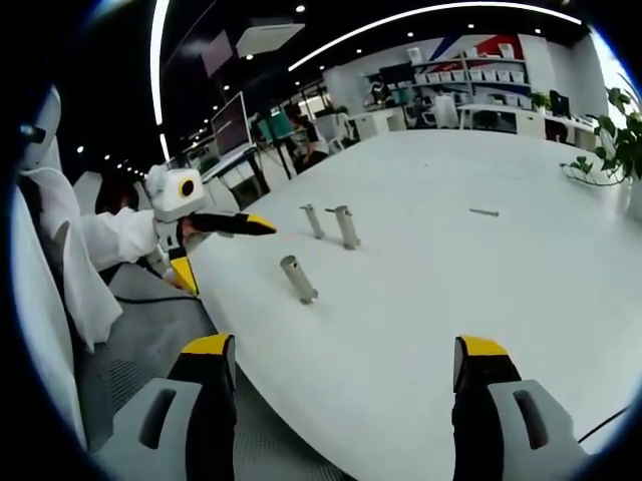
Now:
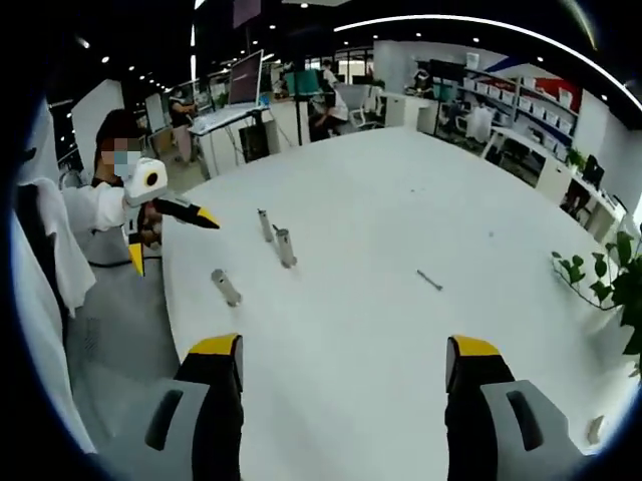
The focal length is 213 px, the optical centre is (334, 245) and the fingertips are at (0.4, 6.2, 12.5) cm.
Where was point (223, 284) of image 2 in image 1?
[295, 271]
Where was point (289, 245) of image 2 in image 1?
[350, 220]
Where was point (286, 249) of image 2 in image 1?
[348, 224]
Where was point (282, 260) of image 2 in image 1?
[344, 243]
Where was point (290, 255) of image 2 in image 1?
[353, 235]
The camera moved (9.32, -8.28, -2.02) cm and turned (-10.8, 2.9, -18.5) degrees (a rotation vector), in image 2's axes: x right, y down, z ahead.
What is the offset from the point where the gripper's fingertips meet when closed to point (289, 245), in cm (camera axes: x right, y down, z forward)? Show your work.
In image 1: (350, 220)
Lens distortion: small
Without the rotation = (350, 220) rotated by (10.8, -2.9, 18.5) degrees = (354, 184)
Parallax in x = 354 − 289 = 65 px
Pixels from centre = 354 − 334 = 20 px
Depth = (focal length × move right − pixels from centre × move ahead) ÷ parallax = (213 × 9.32 − 20 × (-2.02)) ÷ 65 = (1985.16 − (-40.4)) ÷ 65 = 2025.56 ÷ 65 = 31.2 cm
Right of the camera = (x − centre x) × depth ÷ focal length = (289 − 334) × 31.2 ÷ 213 = -6.6 cm
Down from the camera = (y − centre y) × depth ÷ focal length = (245 − 245) × 31.2 ÷ 213 = 0.0 cm
Offset = (right, down, depth) − fingertips = (-6.6, 0.0, 31.2) − (0.4, 6.2, 12.5) = (-7.0, -6.2, 18.7) cm
Between the fingers? no
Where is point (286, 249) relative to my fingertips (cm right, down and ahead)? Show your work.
In image 1: (348, 224)
Lens distortion: small
Without the rotation = (348, 224) rotated by (10.8, -2.9, 18.5) degrees = (350, 187)
Parallax in x = 350 − 286 = 64 px
Pixels from centre = 350 − 334 = 16 px
Depth = (focal length × move right − pixels from centre × move ahead) ÷ parallax = (213 × 9.32 − 16 × (-2.02)) ÷ 64 = (1985.16 − (-32.32)) ÷ 64 = 2017.48 ÷ 64 = 31.5 cm
Right of the camera = (x − centre x) × depth ÷ focal length = (286 − 334) × 31.5 ÷ 213 = -7.1 cm
Down from the camera = (y − centre y) × depth ÷ focal length = (249 − 245) × 31.5 ÷ 213 = 0.6 cm
Offset = (right, down, depth) − fingertips = (-7.1, 0.6, 31.5) − (0.4, 6.2, 12.5) = (-7.5, -5.6, 19.0) cm
Between the fingers? no
